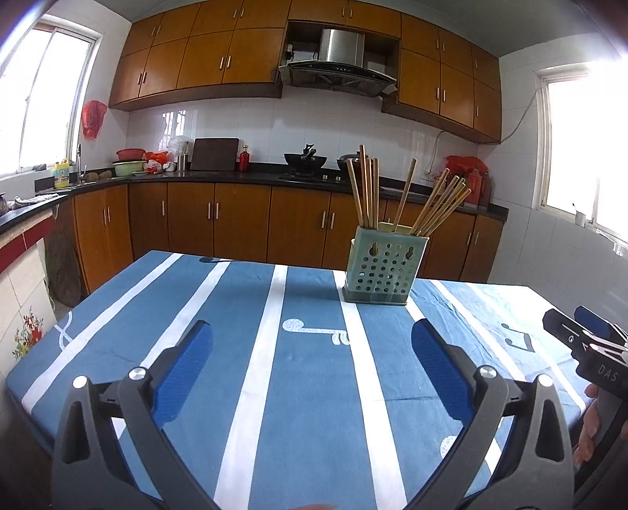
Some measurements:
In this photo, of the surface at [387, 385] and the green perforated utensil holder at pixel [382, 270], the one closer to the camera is the surface at [387, 385].
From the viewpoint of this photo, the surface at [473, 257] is 1.71 m away.
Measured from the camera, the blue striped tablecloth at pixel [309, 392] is 0.24 m away.
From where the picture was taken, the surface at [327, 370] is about 0.28 m away.
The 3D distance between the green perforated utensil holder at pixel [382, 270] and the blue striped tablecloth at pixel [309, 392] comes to 0.26 m.
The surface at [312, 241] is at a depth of 1.62 m.
